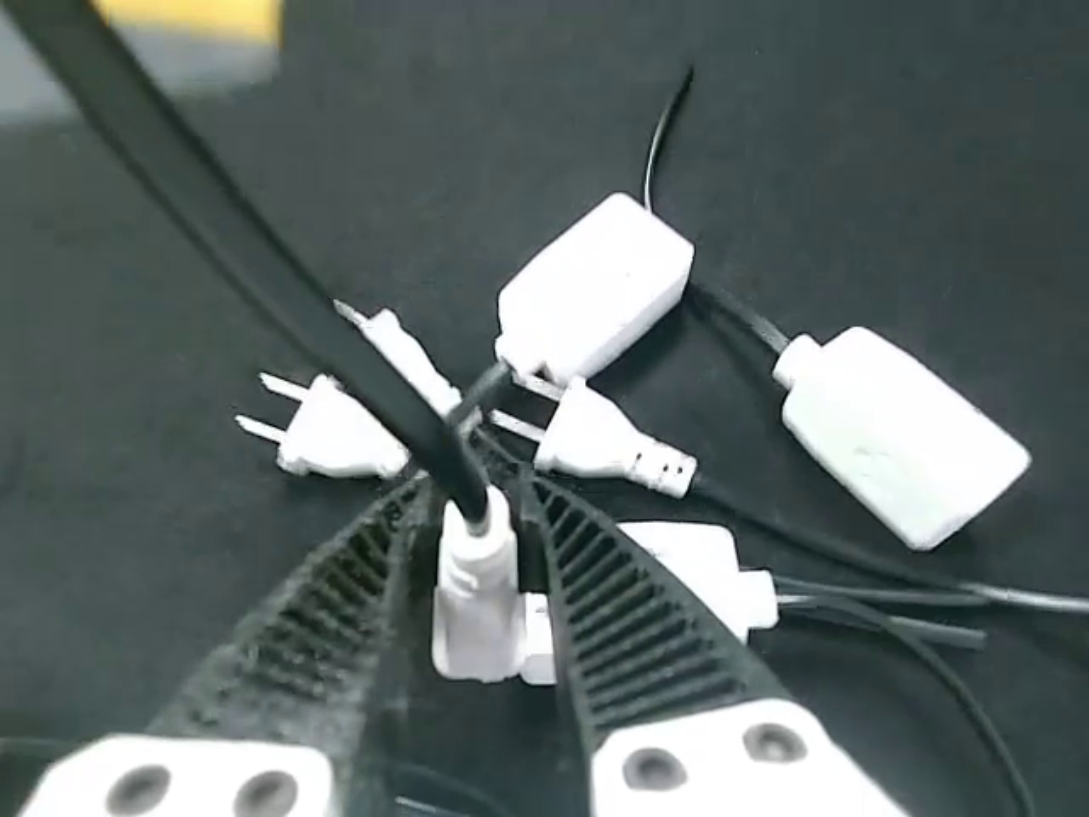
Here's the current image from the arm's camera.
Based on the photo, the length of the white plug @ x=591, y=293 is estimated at 2.2 inches.
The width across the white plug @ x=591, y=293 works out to 1.3 inches.
